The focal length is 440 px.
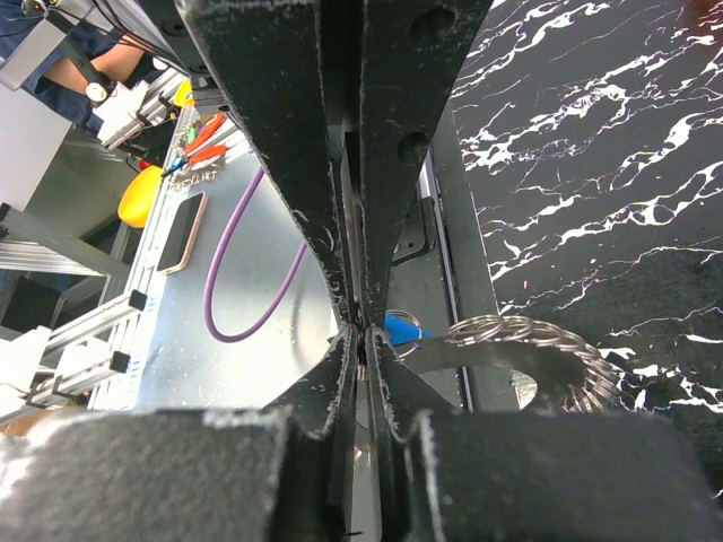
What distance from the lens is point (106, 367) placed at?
2.089ft

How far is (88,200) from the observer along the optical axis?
2.78 meters

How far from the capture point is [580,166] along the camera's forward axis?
391mm

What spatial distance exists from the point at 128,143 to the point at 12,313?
1.56 metres

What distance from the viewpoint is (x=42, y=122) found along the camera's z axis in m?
2.17

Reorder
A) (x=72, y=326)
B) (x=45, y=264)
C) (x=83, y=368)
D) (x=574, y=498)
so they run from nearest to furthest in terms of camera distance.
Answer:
(x=574, y=498)
(x=83, y=368)
(x=72, y=326)
(x=45, y=264)

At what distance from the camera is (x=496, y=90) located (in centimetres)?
49.5

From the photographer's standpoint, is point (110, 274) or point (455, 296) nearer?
point (455, 296)

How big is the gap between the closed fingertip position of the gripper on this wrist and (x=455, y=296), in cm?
27.0

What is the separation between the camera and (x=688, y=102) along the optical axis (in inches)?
14.29

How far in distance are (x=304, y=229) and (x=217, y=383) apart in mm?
459

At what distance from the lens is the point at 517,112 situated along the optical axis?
46.3 cm

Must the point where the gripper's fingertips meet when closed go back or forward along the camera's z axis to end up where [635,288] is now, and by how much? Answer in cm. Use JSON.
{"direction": "forward", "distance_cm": 17.0}

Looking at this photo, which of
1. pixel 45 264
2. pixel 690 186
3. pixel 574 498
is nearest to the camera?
pixel 574 498

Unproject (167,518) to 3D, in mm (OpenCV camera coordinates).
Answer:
(-13, 17, 30)

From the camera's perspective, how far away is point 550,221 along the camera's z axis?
0.38 m

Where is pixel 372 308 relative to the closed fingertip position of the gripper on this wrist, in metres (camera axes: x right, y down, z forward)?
(0.004, -0.009, -0.007)

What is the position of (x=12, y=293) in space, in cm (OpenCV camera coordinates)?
(-193.1, 9.4, 239.2)

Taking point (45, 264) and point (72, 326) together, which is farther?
point (45, 264)

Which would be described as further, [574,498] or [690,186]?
[690,186]

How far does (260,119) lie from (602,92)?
17.04 inches

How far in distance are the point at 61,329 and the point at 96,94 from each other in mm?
702

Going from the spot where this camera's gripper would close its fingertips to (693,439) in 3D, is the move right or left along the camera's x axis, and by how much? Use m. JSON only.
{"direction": "right", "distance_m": 0.026}

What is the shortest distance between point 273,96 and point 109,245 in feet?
9.54

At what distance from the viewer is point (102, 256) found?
2.22 m

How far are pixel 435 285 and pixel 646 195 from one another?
186 mm

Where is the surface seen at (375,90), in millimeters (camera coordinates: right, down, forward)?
(2, -37, 87)
